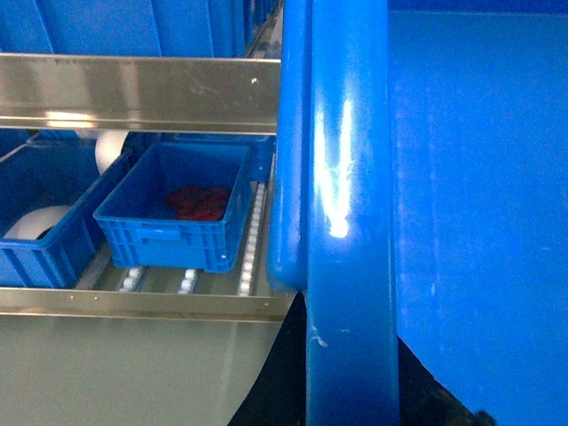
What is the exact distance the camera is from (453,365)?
213 millimetres

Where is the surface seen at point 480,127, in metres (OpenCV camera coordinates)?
(0.127, -0.063, 0.240)

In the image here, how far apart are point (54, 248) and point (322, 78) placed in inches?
36.61

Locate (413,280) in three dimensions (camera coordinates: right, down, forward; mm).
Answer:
(76, 38, 223)

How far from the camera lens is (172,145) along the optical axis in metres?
1.161

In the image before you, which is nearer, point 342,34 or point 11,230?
point 342,34

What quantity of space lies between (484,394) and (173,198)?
3.669ft

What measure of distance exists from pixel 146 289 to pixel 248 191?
1.396 ft

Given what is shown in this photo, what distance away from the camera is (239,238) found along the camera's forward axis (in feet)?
3.271

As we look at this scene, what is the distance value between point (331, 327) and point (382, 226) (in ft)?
0.068

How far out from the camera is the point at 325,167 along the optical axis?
0.231 ft

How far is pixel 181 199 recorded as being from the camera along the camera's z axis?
1.180 metres

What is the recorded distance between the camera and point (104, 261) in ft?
3.130

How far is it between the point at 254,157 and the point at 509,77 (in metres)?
0.982

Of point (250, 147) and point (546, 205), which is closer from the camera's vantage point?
point (546, 205)

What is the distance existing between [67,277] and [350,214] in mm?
982

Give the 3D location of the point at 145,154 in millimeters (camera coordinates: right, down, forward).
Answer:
(-455, -207, 1111)

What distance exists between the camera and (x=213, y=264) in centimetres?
93.0

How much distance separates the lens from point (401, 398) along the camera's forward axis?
2.43 inches

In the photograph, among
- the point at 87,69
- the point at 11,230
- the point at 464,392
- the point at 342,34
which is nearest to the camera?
the point at 342,34

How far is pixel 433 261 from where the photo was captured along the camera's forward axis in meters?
0.226

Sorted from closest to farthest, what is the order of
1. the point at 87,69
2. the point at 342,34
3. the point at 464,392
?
the point at 342,34
the point at 464,392
the point at 87,69
